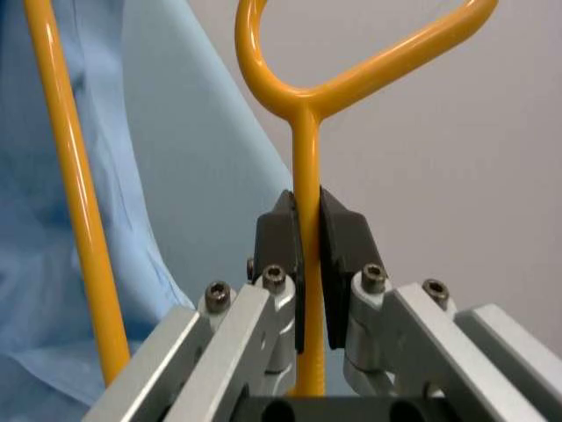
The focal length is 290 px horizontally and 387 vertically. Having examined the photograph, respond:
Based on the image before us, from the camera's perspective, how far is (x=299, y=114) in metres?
0.132

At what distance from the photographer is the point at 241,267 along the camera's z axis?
1.888ft

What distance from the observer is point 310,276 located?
12.6cm

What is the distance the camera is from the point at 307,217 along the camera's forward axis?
0.128 m

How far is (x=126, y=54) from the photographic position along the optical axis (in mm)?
706
